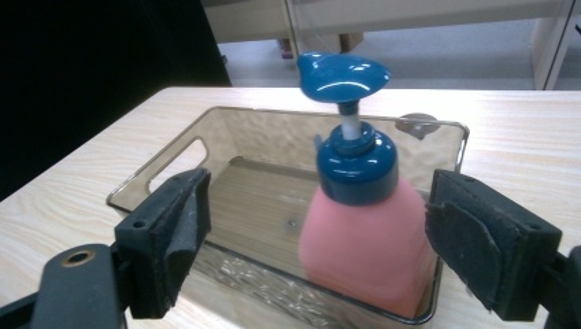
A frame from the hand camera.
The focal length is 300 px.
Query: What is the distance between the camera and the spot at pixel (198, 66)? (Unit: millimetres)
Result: Approximately 1483 millimetres.
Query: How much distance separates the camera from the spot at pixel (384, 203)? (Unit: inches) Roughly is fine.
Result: Approximately 5 inches.
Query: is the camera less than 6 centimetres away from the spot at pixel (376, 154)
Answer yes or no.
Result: No.
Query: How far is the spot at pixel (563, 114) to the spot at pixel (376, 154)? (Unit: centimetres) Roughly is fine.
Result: Approximately 31 centimetres.
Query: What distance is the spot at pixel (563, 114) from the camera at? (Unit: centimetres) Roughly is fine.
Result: Approximately 31 centimetres.
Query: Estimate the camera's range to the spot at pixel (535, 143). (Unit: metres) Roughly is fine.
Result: Approximately 0.29 metres.
